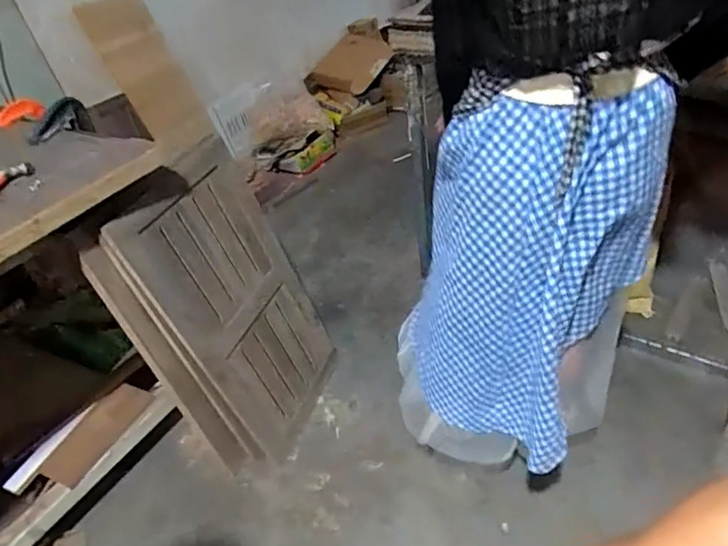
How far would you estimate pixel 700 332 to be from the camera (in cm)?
150.8

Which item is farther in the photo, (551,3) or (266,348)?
(266,348)

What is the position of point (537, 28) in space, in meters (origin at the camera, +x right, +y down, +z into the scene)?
(0.210, -0.296, 0.630)

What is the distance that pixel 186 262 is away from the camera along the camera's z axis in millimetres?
1124

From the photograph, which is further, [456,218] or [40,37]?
[40,37]

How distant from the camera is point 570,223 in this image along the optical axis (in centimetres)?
79.8

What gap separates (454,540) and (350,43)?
1.86 m

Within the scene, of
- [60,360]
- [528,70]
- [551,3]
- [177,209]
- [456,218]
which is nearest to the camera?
[551,3]

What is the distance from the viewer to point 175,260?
1080mm

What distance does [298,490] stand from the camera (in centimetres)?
130.1

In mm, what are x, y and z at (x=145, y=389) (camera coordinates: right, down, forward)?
(-602, 320, 1433)

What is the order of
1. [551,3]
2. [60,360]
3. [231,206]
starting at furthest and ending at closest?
[60,360], [231,206], [551,3]

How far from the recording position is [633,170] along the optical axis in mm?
749

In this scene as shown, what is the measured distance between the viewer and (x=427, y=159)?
5.458ft

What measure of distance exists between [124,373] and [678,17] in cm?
141.0

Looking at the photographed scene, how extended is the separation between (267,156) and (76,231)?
1539 millimetres

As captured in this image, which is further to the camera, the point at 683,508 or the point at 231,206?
the point at 231,206

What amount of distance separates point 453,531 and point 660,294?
0.95 metres

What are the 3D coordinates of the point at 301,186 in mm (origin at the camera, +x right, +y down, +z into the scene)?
(-292, -402, 2416)

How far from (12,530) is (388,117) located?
83.15 inches

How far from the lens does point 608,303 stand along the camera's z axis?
1.01 m

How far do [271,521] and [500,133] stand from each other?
103.7cm

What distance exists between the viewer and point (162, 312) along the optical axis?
107.3cm
